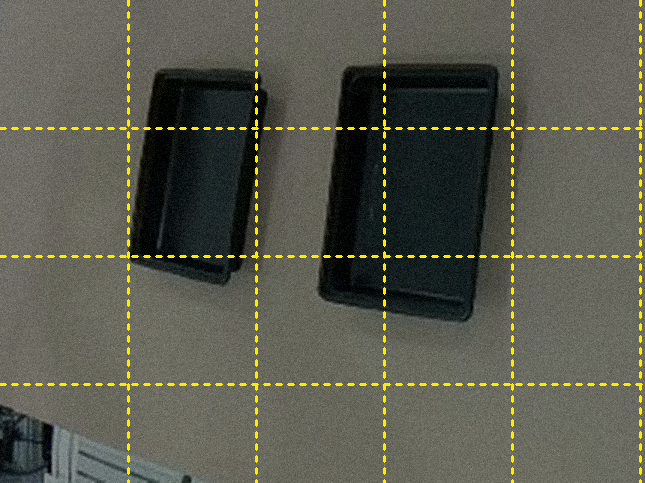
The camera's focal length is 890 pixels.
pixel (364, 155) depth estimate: 71.4 centimeters
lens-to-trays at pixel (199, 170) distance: 83.8 centimeters
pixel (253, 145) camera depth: 77.3 centimeters
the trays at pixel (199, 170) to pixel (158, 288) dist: 12.6 centimeters
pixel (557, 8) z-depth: 62.1 centimeters
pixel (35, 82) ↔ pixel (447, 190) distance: 59.2 centimeters
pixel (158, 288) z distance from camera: 86.8 centimeters
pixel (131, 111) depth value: 90.7 centimeters
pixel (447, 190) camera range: 67.0 centimeters
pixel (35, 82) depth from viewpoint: 102.4 centimeters
